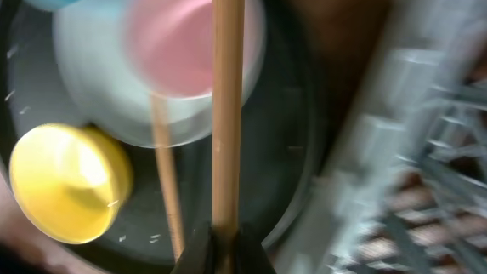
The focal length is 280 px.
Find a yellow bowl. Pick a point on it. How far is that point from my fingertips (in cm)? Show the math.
Where the fingertips would meet: at (217, 235), depth: about 9.5 cm
Yellow bowl: at (70, 172), depth: about 31.2 cm
Forward = object depth - fingertip depth = 31.2 - 9.5 = 21.7 cm
Right of the fingertips: about -16.8 cm
Down from the fingertips: about 0.8 cm
Straight-line distance = sqrt(forward^2 + right^2 + down^2) = sqrt(21.7^2 + (-16.8)^2 + 0.8^2) = 27.5 cm
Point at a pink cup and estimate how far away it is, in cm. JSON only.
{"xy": [168, 36], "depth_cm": 18.9}
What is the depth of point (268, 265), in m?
0.064
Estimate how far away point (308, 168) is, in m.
0.226
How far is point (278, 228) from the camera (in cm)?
24.8
